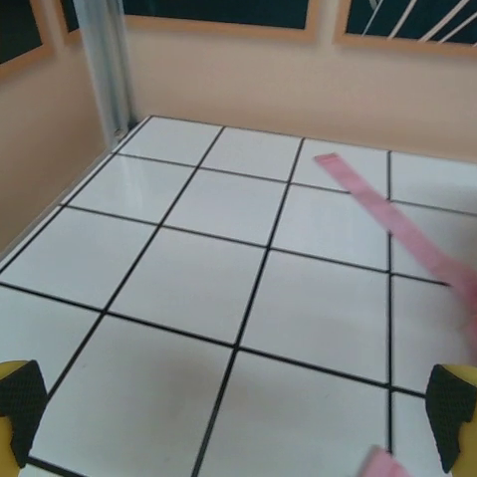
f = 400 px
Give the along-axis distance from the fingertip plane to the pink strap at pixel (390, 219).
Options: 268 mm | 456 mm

268 mm

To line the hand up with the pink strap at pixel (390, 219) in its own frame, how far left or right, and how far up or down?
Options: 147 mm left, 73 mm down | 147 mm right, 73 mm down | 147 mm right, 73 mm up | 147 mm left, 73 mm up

147 mm right, 73 mm down

